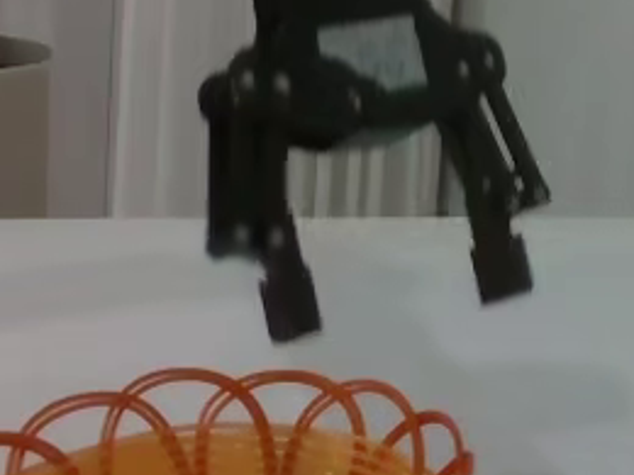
does the camera sit more than 90 centimetres from the spot at pixel x=564, y=23
Yes.
does the camera sit more than 40 centimetres from the spot at pixel x=179, y=283
Yes.
does the camera sit more than 30 centimetres from the spot at pixel x=523, y=403
Yes.
does the camera sit more than 100 centimetres from the spot at pixel x=67, y=444
No.
does the camera sit more than 35 centimetres from the spot at pixel x=142, y=371
Yes.
does the camera sit more than 100 centimetres from the spot at pixel x=313, y=186
Yes.
